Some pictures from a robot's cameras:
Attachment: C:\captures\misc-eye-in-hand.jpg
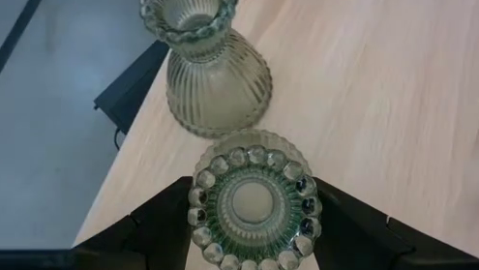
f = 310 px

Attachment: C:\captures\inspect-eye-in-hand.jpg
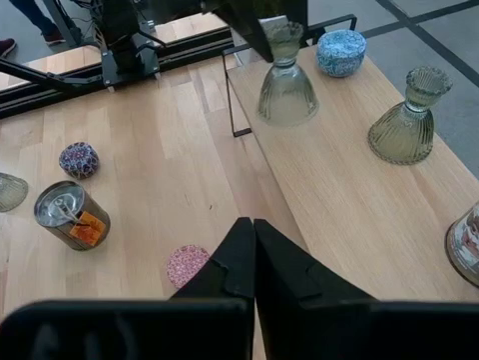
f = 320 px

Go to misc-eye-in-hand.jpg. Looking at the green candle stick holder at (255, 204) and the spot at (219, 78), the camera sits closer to the green candle stick holder at (255, 204).
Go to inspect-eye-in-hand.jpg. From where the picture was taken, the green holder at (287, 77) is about 0.330 meters away.
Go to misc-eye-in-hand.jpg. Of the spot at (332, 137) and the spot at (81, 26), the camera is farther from the spot at (81, 26).
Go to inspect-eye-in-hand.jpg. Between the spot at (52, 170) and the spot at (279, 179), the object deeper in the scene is the spot at (52, 170).
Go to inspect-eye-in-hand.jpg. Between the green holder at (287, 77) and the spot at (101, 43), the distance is 0.483 meters.
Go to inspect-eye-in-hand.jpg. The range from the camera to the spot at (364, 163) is 0.373 meters.
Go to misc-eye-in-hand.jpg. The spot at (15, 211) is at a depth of 1.187 meters.
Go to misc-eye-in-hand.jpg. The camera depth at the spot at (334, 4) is 0.216 meters.
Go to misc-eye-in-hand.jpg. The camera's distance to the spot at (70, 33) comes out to 1.376 meters.
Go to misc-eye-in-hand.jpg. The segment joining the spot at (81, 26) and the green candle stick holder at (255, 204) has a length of 1.569 meters.
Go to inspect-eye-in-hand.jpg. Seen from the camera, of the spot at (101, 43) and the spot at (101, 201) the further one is the spot at (101, 43).
